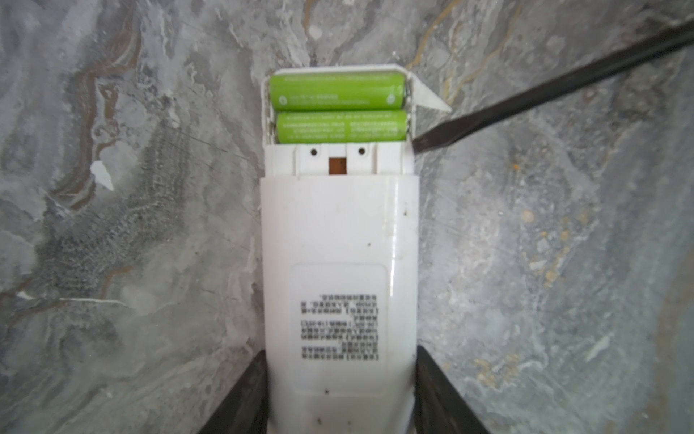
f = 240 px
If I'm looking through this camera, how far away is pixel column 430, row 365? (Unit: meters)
0.081

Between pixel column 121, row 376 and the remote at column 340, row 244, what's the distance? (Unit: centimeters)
11.3

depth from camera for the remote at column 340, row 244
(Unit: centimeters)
7.7

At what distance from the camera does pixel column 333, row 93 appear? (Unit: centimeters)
7.8

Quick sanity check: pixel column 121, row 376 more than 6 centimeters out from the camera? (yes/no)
Yes

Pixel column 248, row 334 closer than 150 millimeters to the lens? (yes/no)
Yes

